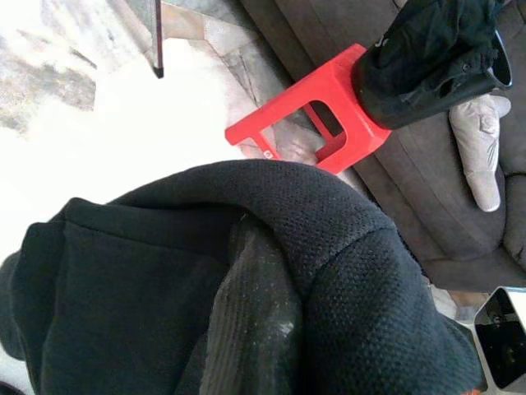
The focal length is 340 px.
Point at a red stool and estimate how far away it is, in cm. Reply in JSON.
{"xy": [327, 85], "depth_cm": 85.5}
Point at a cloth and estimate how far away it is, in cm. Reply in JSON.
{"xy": [475, 123], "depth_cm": 106.8}
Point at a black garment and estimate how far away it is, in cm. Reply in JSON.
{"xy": [439, 58], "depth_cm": 66.6}
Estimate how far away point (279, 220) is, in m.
0.07
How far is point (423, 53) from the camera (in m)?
0.67
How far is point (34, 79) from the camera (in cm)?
77.5
